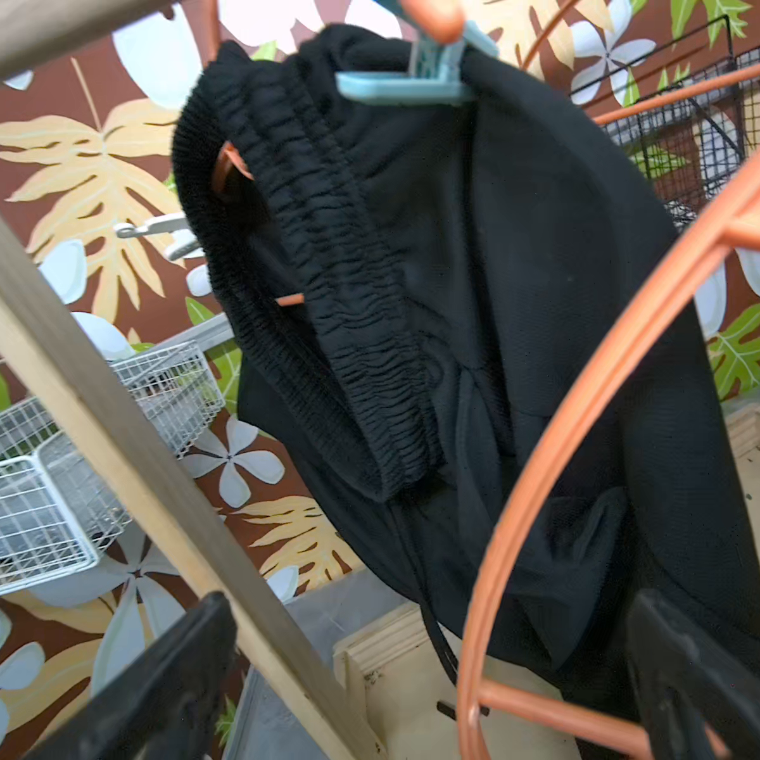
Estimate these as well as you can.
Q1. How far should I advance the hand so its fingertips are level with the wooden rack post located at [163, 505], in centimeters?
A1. about 13.0 cm

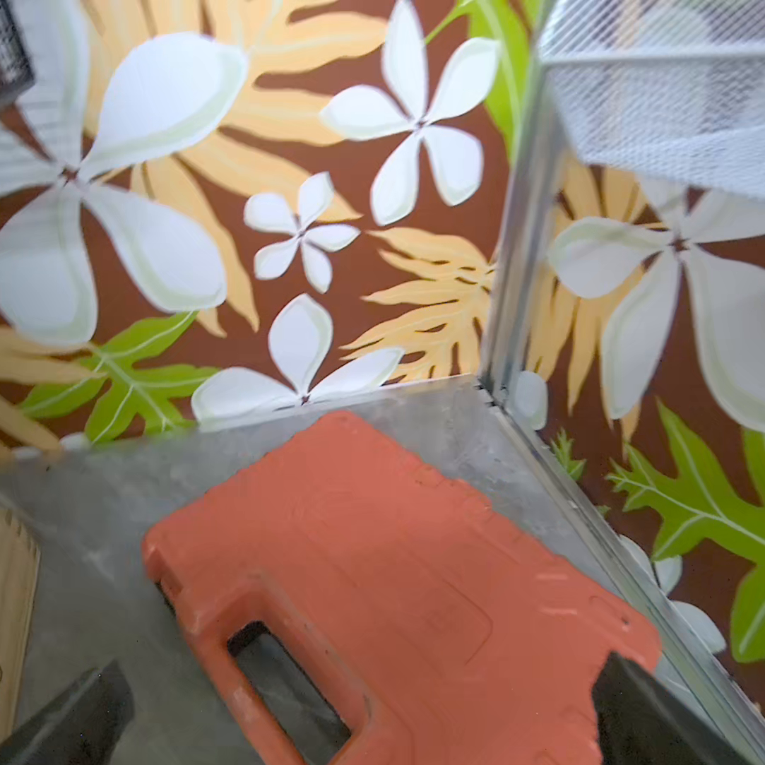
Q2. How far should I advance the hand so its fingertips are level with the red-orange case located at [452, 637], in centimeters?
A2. about 11.9 cm

